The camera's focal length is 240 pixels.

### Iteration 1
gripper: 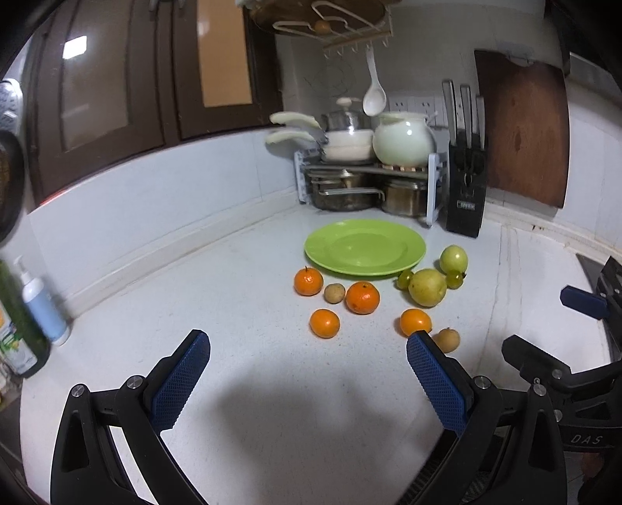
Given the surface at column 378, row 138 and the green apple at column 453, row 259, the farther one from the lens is the surface at column 378, row 138.

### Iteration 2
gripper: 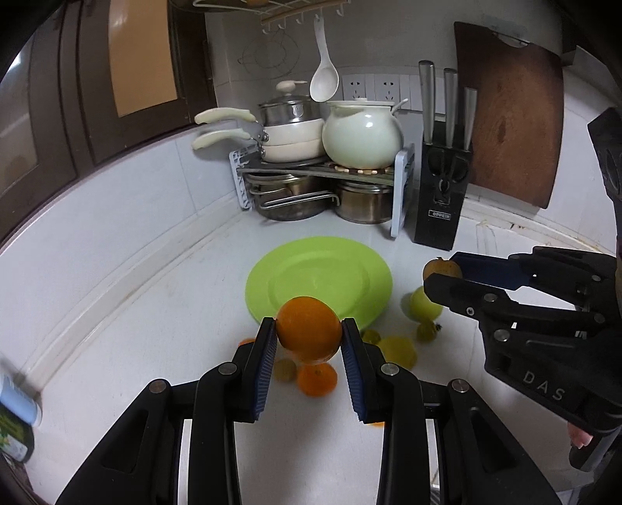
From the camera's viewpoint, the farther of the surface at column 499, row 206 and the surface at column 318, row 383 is the surface at column 499, row 206.

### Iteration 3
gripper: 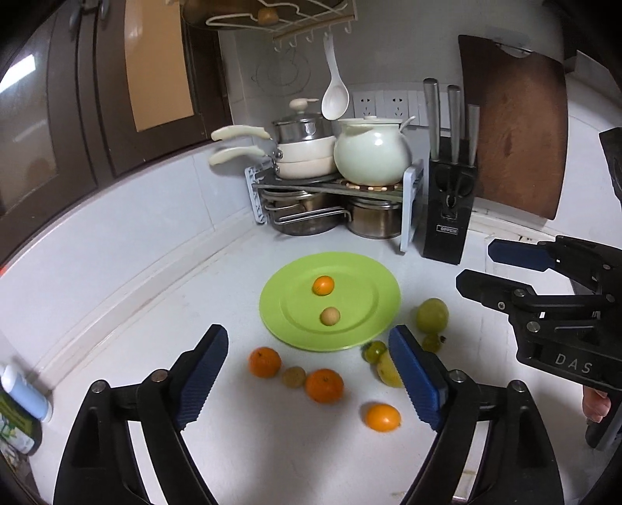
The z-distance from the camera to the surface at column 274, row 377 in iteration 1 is 22cm.
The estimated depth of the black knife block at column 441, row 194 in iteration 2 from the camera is 36cm.
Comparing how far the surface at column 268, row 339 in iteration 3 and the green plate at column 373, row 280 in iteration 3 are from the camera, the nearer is the surface at column 268, row 339 in iteration 3.
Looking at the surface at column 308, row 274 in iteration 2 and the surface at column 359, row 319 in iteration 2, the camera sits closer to the surface at column 359, row 319 in iteration 2.
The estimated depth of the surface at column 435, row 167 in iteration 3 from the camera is 32cm.
